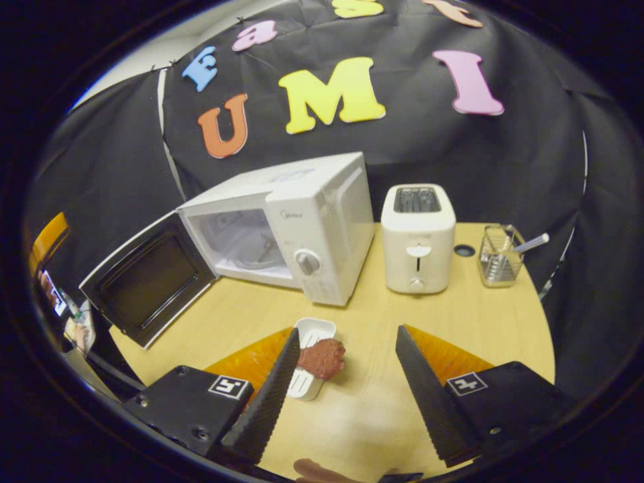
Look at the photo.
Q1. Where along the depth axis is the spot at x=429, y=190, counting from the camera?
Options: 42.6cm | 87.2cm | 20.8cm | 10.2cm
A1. 42.6cm

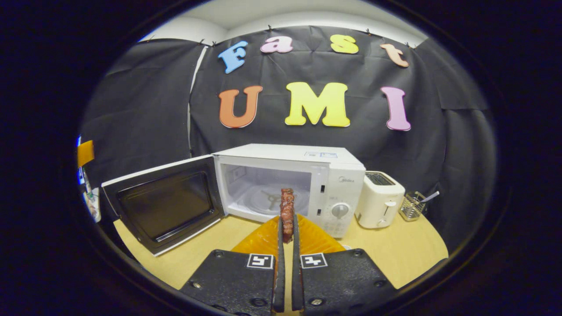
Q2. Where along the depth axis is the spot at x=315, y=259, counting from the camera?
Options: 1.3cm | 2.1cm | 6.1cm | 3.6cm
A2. 6.1cm

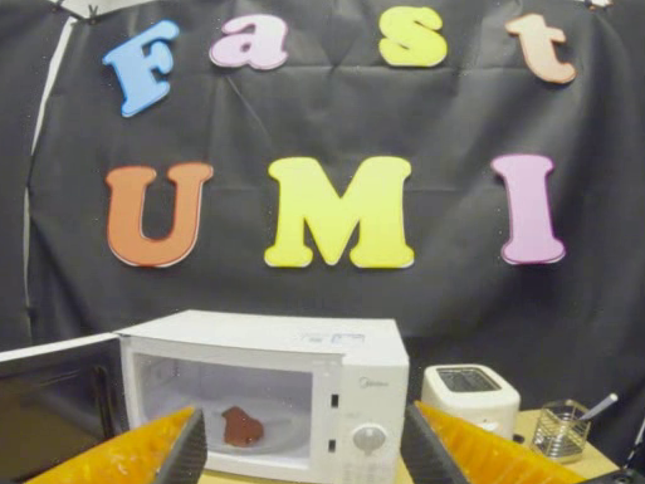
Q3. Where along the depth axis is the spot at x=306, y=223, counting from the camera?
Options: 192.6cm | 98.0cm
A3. 98.0cm

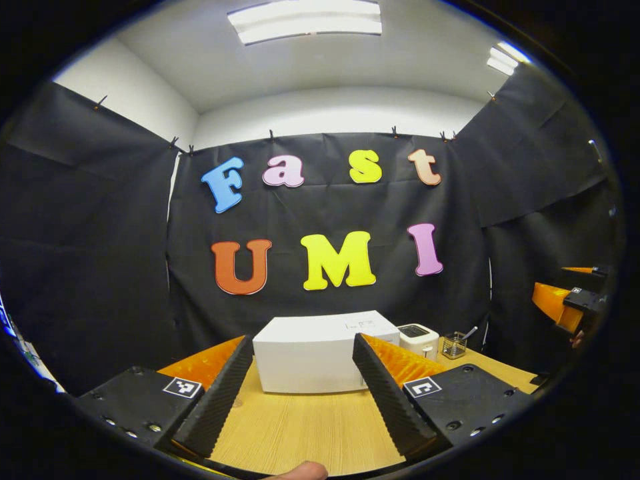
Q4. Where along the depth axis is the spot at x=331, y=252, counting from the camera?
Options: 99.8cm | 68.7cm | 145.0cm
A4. 99.8cm

